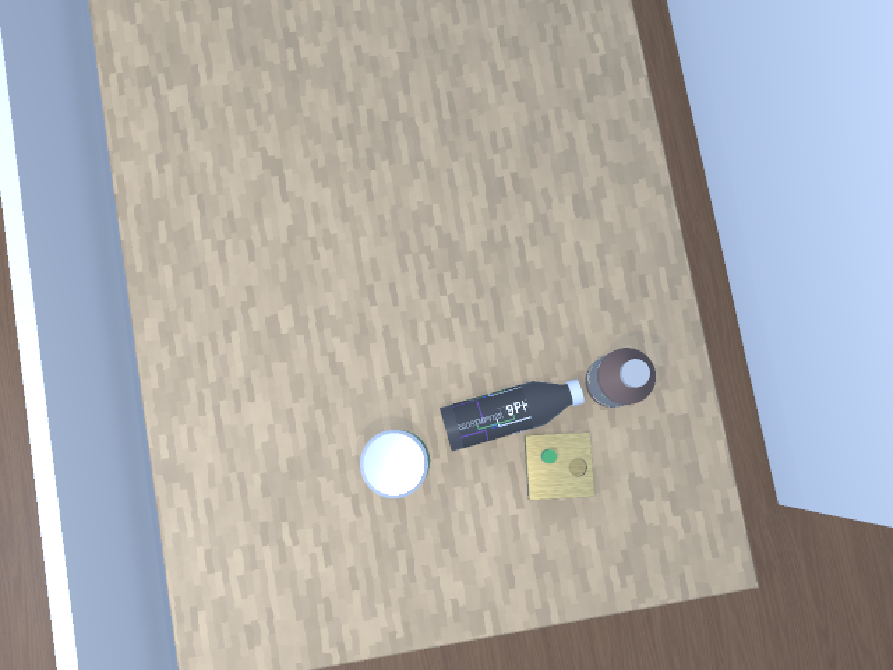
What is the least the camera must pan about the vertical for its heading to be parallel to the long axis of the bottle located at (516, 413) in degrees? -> 75
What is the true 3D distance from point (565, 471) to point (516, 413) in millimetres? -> 95
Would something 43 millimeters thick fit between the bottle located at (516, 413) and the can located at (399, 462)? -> no
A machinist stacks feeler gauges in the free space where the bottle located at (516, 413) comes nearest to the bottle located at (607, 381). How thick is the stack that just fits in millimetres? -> 13
